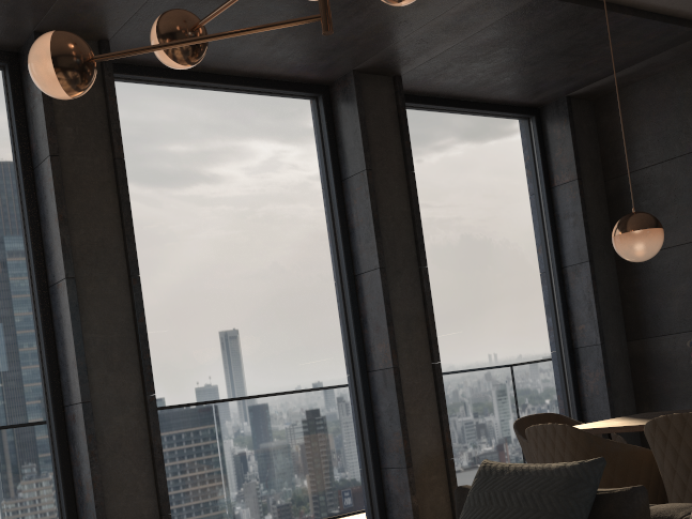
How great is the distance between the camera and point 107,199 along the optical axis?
4.80 m

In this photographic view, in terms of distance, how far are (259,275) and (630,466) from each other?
2543 mm

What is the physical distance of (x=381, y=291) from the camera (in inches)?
223

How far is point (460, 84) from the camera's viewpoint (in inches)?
252

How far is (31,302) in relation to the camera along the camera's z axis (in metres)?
4.73

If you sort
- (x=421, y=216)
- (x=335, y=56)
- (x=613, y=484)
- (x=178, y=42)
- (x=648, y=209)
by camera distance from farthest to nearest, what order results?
(x=648, y=209), (x=421, y=216), (x=335, y=56), (x=613, y=484), (x=178, y=42)

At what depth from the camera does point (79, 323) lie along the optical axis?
14.9 feet

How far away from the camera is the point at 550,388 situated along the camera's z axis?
22.2 feet

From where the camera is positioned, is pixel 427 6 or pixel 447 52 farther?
pixel 447 52

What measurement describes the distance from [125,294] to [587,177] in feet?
12.3

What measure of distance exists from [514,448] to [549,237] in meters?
1.61

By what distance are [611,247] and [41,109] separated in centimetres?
419

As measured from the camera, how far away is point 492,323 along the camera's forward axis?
6.55 m

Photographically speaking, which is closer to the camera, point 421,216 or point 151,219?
point 151,219

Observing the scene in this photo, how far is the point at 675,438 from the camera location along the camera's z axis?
3.41 meters

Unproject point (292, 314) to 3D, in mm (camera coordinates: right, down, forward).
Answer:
(-317, 325, 5615)

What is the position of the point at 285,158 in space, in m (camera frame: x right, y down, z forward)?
(-0.37, -0.60, 5.81)

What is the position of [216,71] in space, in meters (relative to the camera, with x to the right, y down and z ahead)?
(-0.74, -1.06, 5.58)

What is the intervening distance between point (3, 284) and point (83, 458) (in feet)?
3.12

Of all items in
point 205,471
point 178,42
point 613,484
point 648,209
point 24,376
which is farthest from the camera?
point 648,209

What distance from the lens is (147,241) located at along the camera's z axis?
5170 mm

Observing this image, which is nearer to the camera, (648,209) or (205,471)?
(205,471)

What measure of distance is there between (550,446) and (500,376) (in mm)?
2609
